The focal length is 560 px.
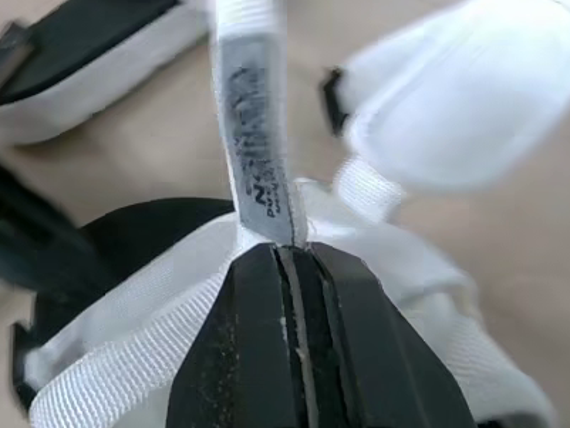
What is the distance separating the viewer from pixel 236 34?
3.30 inches

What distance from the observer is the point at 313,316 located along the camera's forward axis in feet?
0.229

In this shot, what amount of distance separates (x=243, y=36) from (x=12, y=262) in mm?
132

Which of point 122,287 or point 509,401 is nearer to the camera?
point 509,401

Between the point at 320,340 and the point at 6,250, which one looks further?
the point at 6,250

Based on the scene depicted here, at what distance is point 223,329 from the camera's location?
0.069 meters

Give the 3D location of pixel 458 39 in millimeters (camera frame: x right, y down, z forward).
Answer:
(53, -54, 175)

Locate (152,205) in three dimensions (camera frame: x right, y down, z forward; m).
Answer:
(-0.051, -0.003, 0.210)

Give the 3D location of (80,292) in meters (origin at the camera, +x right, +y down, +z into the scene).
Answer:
(-0.067, 0.026, 0.178)

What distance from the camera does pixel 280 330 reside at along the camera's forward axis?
0.217 feet

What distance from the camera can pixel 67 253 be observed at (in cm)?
17.9

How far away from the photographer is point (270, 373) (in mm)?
61

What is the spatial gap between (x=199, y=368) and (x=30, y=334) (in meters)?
0.137

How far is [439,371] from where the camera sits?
0.066 metres

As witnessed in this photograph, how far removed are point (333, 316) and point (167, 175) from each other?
0.192m

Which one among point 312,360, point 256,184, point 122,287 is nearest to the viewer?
point 312,360

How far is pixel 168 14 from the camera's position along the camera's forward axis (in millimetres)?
285

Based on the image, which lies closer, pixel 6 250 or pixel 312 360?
pixel 312 360

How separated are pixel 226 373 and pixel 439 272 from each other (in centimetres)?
6.9

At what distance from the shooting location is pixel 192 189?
0.240 metres

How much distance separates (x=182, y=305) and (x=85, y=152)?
17.6 cm

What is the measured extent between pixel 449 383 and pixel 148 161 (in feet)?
0.697

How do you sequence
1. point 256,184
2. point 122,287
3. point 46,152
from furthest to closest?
point 46,152
point 122,287
point 256,184
